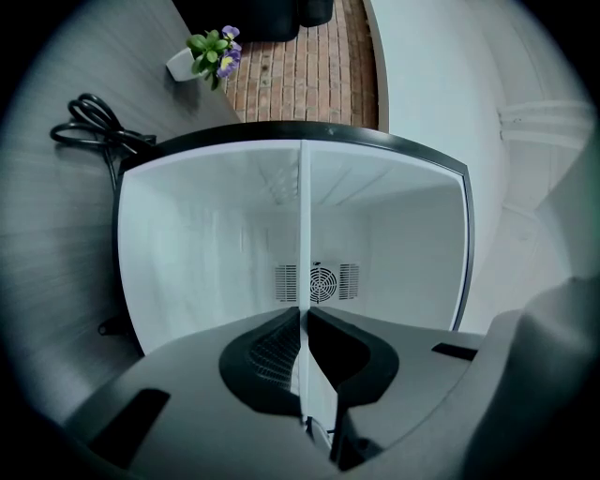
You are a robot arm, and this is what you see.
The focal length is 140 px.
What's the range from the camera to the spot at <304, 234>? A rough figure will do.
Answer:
Approximately 10 centimetres.
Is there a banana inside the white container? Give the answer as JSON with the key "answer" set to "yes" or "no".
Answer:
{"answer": "no"}
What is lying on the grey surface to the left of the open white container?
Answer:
A coiled black cable
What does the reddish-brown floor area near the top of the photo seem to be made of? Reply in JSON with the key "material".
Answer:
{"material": "brick"}
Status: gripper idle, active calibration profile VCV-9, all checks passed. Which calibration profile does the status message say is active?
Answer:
VCV-9
